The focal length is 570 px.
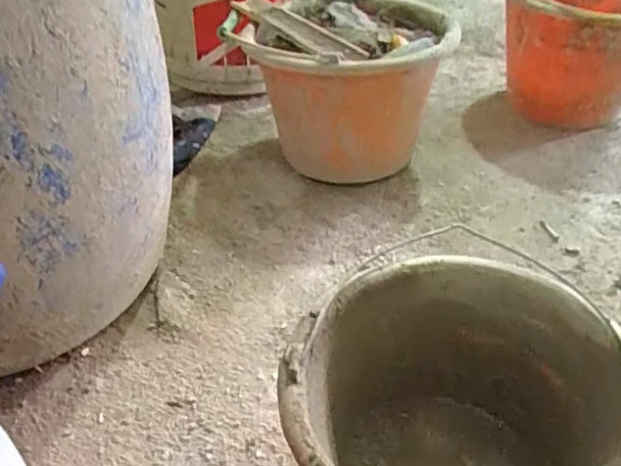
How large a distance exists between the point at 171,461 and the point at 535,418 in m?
0.333

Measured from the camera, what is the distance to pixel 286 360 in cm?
38.6

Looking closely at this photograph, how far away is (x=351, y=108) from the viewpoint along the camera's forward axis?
76.3cm

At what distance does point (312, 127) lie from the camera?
0.777 m

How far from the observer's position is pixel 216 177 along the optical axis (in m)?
0.817

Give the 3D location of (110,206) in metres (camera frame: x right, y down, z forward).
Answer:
(-0.176, -0.023, 0.497)

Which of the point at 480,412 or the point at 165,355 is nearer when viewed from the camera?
the point at 480,412

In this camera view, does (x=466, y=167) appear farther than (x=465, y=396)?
Yes

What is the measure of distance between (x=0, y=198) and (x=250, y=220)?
14.29 inches

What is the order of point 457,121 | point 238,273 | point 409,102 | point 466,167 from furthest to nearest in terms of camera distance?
point 457,121, point 466,167, point 409,102, point 238,273

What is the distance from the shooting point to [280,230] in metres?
0.729

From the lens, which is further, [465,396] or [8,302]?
[465,396]

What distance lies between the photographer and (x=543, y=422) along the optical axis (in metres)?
0.507

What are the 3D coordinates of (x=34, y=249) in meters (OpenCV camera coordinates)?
(-0.223, 0.013, 0.455)

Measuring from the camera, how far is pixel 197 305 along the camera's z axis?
2.112 feet

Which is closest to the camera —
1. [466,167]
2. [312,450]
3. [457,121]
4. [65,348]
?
[312,450]

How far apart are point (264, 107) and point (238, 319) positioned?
41.9 cm

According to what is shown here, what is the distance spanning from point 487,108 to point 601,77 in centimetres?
16.8

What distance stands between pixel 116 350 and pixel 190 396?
104 mm

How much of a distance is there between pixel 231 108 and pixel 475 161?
40.2 centimetres

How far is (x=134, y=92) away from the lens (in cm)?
48.4

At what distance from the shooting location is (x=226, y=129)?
36.43 inches

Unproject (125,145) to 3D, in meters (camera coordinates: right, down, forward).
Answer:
(-0.158, -0.074, 0.489)
